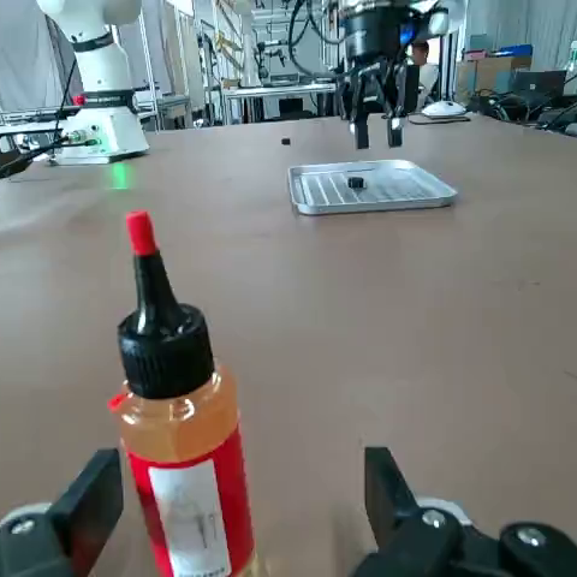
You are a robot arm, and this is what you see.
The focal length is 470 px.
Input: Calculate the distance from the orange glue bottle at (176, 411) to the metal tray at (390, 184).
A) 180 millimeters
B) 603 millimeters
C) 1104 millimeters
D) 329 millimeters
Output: B
